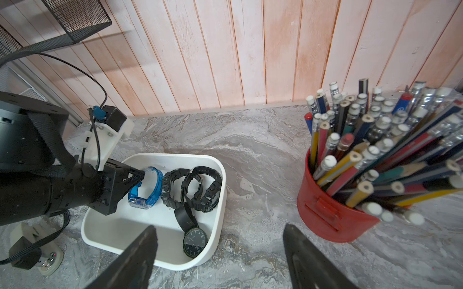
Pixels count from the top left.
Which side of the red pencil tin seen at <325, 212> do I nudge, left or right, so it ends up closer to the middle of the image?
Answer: Right
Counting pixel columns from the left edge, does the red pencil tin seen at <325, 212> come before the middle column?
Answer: No
